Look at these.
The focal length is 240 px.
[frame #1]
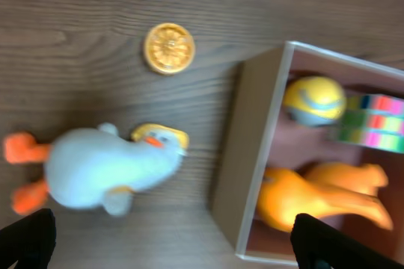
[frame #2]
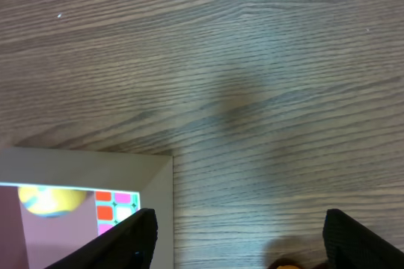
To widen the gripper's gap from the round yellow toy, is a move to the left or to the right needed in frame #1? Left.
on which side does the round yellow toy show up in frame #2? Left.
